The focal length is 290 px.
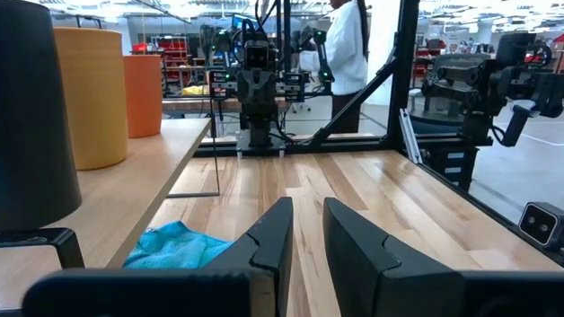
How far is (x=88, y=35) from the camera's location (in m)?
0.23

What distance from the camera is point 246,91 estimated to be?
26.48 inches

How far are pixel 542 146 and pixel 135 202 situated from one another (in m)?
4.28

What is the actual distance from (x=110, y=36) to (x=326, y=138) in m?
0.59

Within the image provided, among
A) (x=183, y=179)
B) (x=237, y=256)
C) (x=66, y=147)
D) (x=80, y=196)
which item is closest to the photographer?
(x=237, y=256)

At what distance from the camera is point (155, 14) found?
4.49 metres

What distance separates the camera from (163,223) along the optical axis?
0.46 meters

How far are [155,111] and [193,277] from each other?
39.0 cm

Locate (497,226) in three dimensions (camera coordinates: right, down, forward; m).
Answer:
(0.317, 0.100, 0.418)

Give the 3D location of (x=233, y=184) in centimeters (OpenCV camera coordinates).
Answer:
(-9.8, 5.3, 59.3)

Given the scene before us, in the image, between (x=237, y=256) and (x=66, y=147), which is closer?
(x=237, y=256)

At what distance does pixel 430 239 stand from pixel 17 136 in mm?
441

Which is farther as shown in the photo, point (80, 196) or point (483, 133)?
point (483, 133)

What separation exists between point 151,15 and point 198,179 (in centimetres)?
484.3

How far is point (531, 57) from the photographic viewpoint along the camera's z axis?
2.094 ft

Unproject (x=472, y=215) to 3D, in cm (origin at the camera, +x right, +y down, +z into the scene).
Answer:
(30.4, 9.0, 45.5)

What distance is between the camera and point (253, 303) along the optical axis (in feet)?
0.12

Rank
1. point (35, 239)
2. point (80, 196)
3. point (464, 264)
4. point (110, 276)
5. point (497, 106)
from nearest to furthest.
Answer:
point (110, 276), point (35, 239), point (80, 196), point (464, 264), point (497, 106)

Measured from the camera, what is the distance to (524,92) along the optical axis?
2.021 ft

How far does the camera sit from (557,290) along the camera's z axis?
3.6cm

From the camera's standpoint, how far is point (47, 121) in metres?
0.17

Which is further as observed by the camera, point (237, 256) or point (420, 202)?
point (420, 202)

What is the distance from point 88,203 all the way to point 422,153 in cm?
77.5
